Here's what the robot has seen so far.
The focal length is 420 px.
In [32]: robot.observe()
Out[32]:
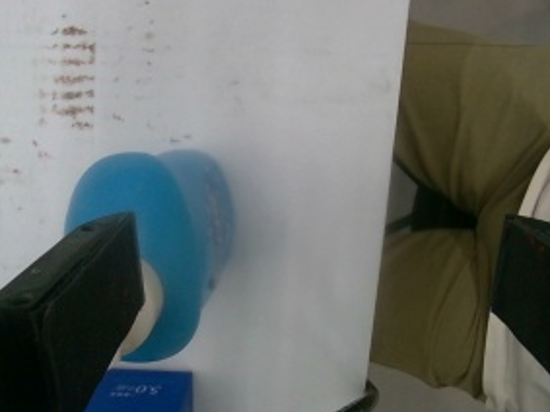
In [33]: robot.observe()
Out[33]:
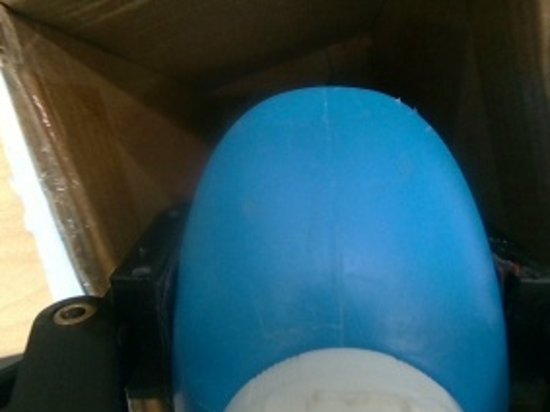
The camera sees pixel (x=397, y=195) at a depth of 2.9 inches.
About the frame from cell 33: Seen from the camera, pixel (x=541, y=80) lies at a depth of 3.1 inches.
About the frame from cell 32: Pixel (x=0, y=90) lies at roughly 11.0 inches from the camera.
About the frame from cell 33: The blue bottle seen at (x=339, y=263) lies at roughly 2.7 inches from the camera.
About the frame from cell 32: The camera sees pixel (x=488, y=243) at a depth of 16.8 inches.
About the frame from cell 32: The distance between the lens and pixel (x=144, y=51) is 11.1 inches.
